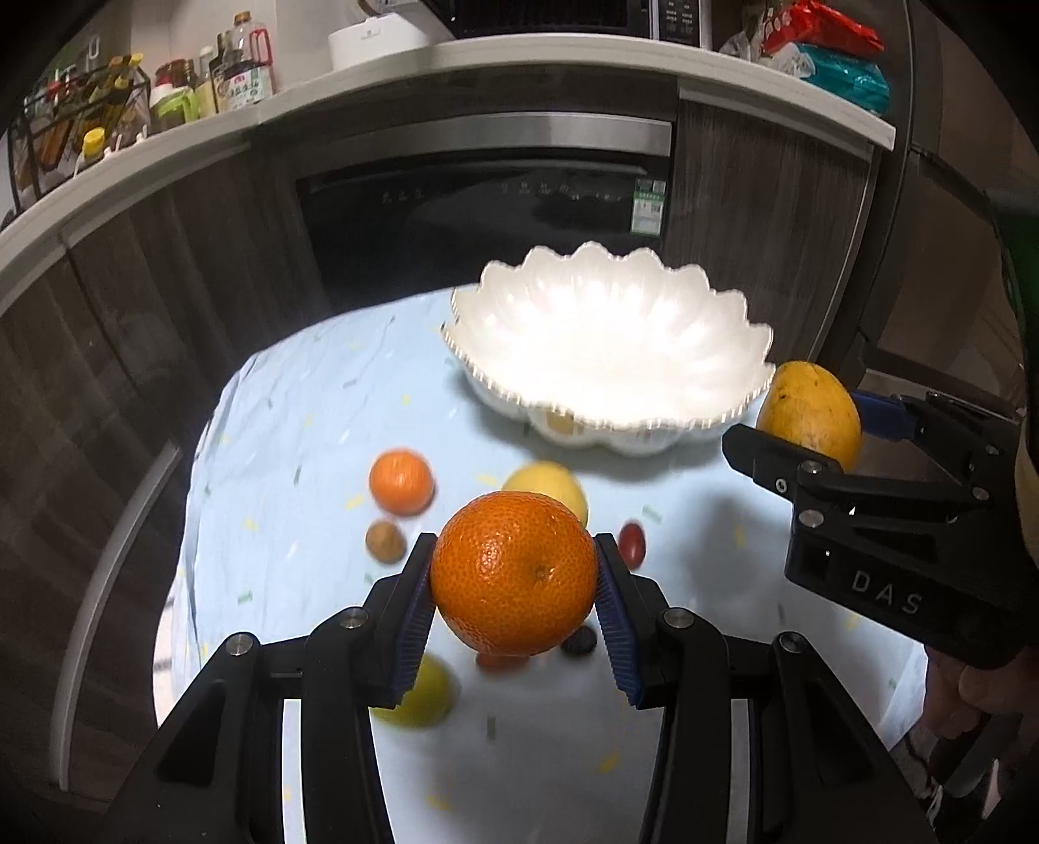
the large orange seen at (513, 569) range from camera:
9.0 cm
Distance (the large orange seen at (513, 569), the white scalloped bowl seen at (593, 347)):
32.2 cm
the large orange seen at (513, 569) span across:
4.2 cm
